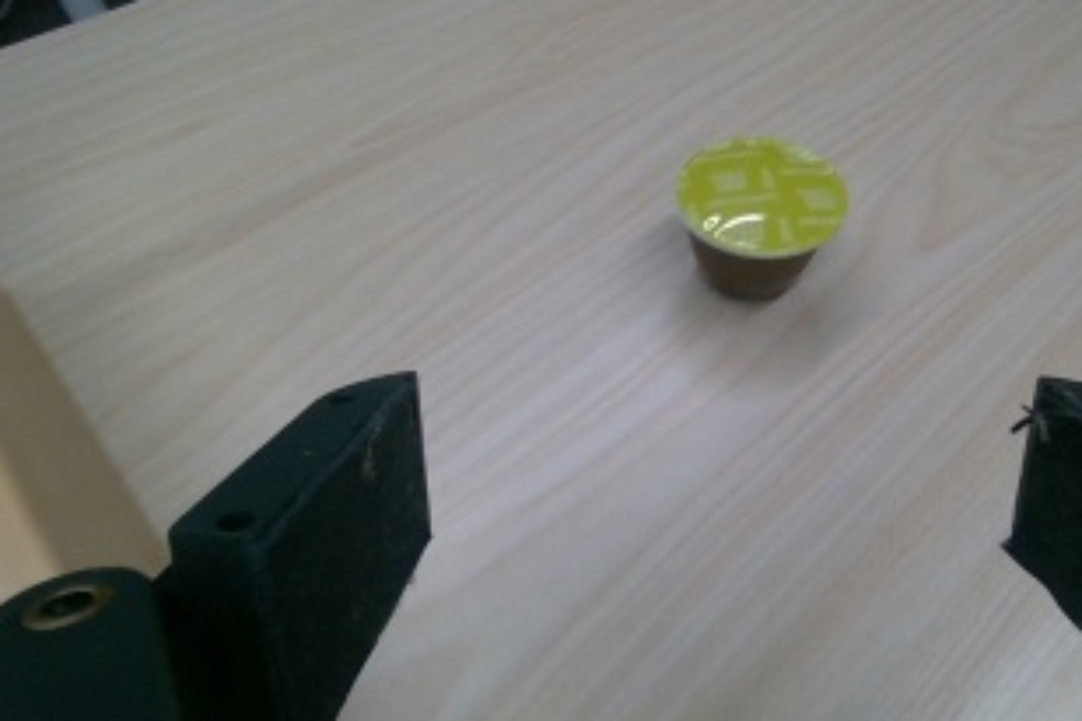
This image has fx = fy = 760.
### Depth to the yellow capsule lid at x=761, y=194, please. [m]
0.237 meters.

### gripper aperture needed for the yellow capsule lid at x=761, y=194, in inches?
2.1 inches.

